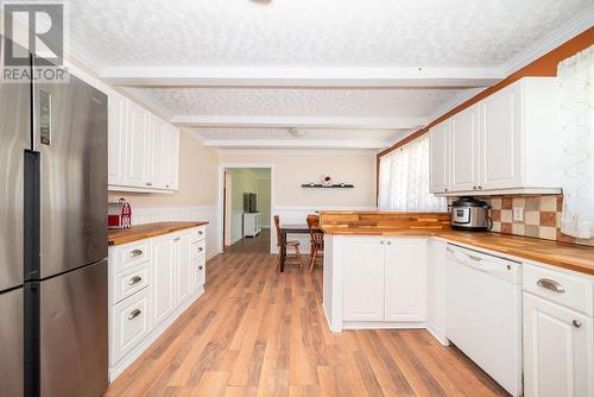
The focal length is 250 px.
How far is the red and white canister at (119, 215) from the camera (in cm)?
250.0
